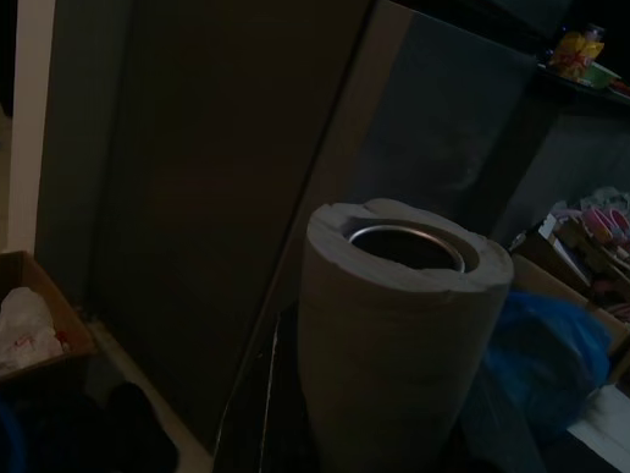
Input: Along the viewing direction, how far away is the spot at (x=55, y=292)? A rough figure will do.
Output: 89 centimetres
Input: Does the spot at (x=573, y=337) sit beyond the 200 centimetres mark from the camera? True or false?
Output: False
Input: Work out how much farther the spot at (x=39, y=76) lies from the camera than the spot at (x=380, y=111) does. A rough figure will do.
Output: 25 centimetres
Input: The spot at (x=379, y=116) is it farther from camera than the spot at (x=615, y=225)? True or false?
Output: False
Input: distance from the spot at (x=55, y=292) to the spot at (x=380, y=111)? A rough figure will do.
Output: 69 centimetres
